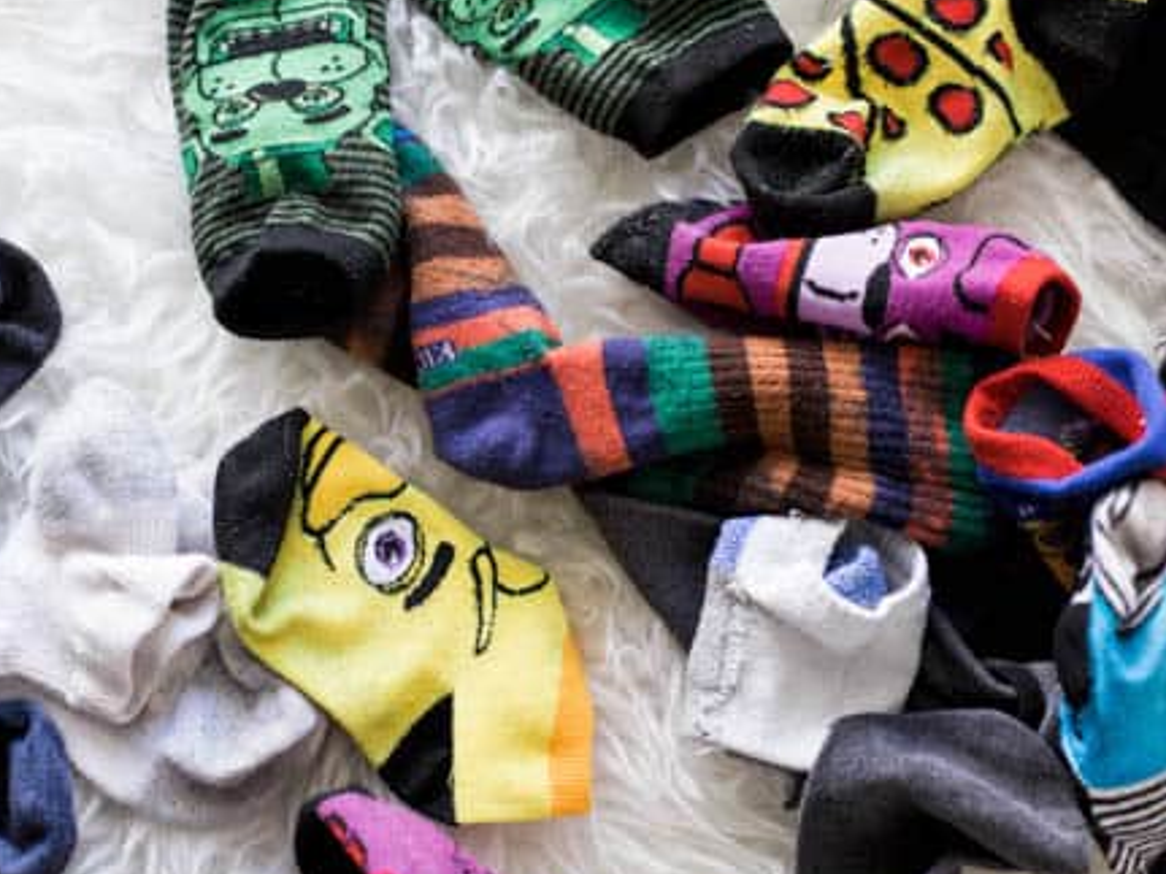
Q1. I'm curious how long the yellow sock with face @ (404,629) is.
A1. I'd say 18.6 centimeters.

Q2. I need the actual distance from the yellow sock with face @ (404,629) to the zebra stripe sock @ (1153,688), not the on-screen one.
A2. That's roughly 27.3 centimeters.

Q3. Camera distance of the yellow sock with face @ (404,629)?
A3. I'd estimate 104.9 centimeters.

